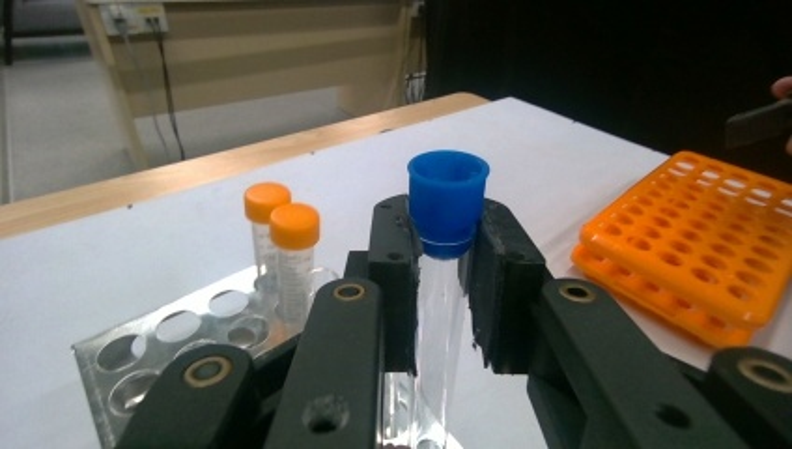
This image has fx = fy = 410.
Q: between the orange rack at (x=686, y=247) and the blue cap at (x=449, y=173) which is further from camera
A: orange rack
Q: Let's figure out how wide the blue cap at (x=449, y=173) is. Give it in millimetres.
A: 17
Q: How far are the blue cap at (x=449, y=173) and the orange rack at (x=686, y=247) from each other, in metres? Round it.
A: 0.30
